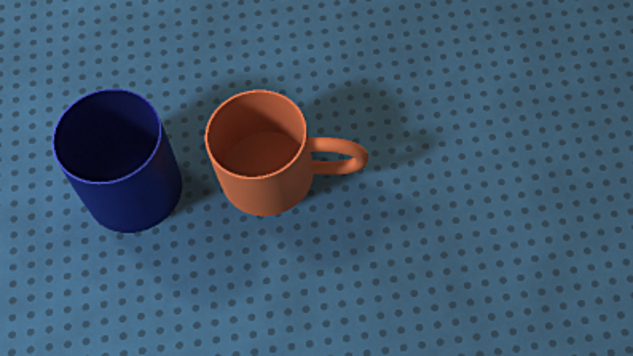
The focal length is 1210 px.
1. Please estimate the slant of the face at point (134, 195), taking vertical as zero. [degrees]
1
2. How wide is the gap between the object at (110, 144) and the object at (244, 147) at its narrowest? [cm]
2.6
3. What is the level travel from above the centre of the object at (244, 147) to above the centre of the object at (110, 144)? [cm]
9.8
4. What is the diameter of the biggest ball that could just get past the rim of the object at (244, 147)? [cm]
6.7
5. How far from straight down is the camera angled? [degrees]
27
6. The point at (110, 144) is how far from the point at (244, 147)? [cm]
9.8
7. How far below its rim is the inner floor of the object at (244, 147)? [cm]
5.7
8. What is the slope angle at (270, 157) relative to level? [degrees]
0
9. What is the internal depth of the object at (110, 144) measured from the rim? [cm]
7.6
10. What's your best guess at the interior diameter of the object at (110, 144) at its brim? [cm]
7.1
